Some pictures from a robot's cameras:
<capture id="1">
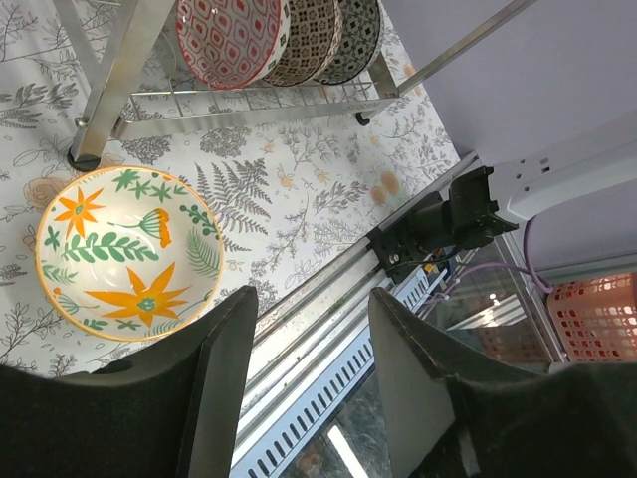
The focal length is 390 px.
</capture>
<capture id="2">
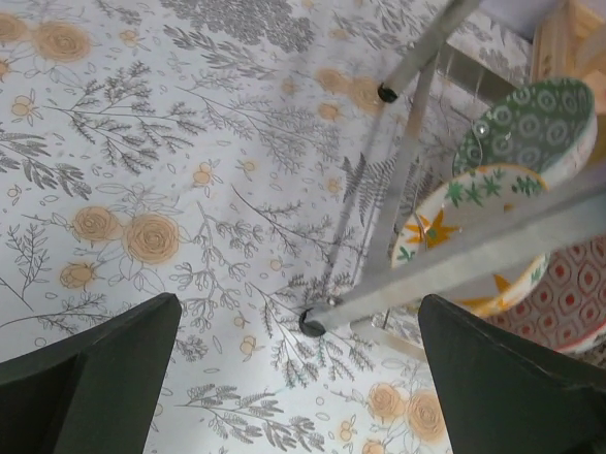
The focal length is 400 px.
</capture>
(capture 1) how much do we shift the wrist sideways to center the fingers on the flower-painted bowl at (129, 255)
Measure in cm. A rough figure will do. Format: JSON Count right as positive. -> {"right_cm": -15}
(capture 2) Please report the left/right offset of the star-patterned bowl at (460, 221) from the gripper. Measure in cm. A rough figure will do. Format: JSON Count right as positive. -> {"right_cm": 13}
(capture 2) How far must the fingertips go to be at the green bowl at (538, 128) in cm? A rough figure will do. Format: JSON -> {"result_cm": 32}
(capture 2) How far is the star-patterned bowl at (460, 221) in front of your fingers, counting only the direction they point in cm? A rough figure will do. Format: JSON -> {"result_cm": 14}
